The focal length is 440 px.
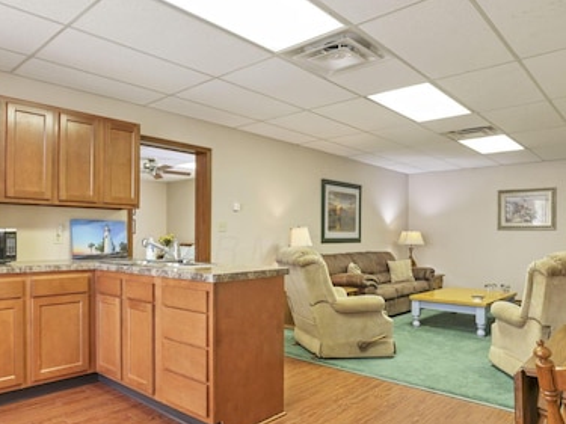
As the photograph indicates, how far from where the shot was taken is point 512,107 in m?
4.68

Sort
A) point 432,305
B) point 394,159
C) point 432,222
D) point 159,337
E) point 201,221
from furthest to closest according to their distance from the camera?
point 432,222
point 394,159
point 432,305
point 201,221
point 159,337

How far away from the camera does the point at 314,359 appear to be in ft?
13.8

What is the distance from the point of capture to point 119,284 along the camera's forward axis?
303 centimetres

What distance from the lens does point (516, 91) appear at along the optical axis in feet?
13.7

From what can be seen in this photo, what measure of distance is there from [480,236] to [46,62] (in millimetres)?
7477

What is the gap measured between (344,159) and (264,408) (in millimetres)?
5187

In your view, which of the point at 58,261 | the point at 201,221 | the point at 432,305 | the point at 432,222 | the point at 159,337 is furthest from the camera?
the point at 432,222

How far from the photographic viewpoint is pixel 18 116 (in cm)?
315

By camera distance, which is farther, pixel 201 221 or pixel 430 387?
pixel 201 221

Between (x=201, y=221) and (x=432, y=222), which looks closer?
(x=201, y=221)

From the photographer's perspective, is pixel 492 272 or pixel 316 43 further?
pixel 492 272

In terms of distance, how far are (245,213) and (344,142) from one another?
5.87 feet

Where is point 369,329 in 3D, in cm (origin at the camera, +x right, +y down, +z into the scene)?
(81, 115, 429)

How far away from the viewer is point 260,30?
9.39ft

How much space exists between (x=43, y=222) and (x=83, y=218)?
0.36 metres

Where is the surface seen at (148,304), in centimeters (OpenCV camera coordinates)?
(-91, 62, 281)

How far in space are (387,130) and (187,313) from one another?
3.84 meters

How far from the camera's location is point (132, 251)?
405cm

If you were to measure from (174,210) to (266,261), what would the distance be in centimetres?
431

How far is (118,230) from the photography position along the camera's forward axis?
13.1 feet

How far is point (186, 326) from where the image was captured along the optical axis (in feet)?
8.39

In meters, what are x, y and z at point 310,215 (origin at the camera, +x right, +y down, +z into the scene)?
(0.36, 0.06, 6.51)
